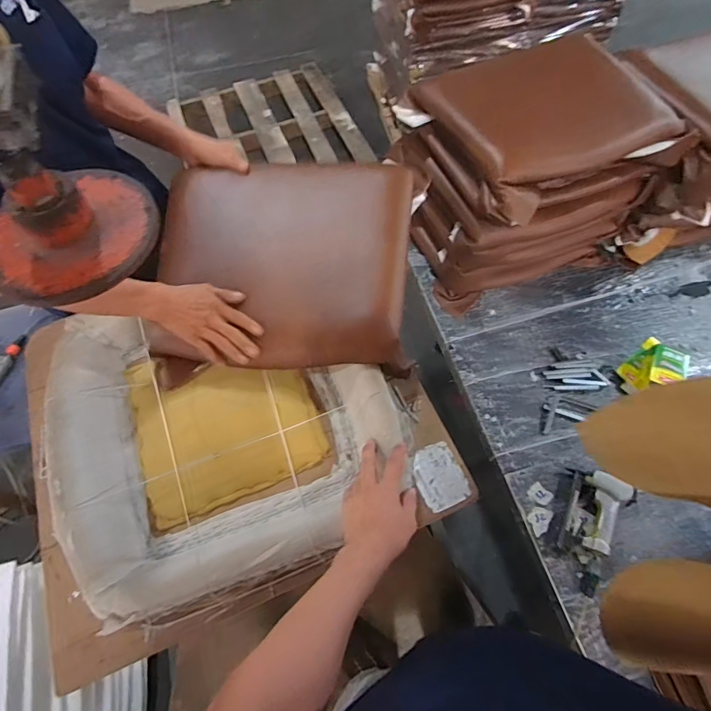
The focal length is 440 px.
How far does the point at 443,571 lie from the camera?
1.31 meters

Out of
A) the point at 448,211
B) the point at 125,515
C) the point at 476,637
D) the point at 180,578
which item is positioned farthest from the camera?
the point at 448,211

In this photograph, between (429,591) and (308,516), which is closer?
(308,516)

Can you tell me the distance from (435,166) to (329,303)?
55.8 cm

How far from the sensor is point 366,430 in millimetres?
717

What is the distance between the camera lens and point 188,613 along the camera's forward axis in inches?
25.19

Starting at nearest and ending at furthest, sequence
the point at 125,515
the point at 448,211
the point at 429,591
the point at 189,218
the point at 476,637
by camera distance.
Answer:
the point at 476,637 < the point at 125,515 < the point at 189,218 < the point at 448,211 < the point at 429,591

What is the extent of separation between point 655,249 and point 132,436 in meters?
1.34

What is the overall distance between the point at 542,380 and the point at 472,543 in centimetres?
79.6

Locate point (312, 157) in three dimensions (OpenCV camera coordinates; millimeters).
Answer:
(-251, -1153, 2572)

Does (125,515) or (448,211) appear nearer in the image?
(125,515)

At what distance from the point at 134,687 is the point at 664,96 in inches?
81.84

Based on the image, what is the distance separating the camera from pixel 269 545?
2.062 feet

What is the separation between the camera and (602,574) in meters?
0.88

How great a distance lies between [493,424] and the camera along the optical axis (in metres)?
1.05

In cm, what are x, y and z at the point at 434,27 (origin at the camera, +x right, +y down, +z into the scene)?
(33.2, -138.5, 186.4)

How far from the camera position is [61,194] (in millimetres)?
345

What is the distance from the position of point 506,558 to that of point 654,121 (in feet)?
4.64

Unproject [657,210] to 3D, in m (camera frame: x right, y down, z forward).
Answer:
(0.739, -0.356, 1.080)

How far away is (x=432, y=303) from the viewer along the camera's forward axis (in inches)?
48.36

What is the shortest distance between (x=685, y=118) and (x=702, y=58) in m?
0.57

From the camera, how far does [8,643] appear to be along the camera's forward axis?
95.0cm

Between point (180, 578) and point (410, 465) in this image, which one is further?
point (410, 465)
